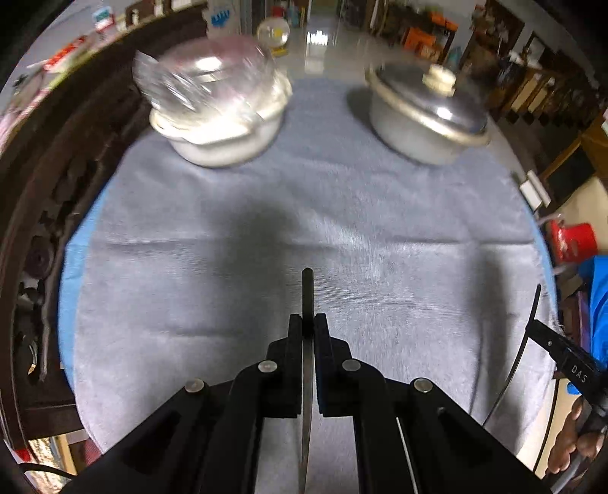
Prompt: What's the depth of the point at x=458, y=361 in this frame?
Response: It's 21.8 cm away.

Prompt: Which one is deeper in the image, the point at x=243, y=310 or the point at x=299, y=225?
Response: That's the point at x=299, y=225.

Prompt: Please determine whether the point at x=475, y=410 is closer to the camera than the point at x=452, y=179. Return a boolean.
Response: True

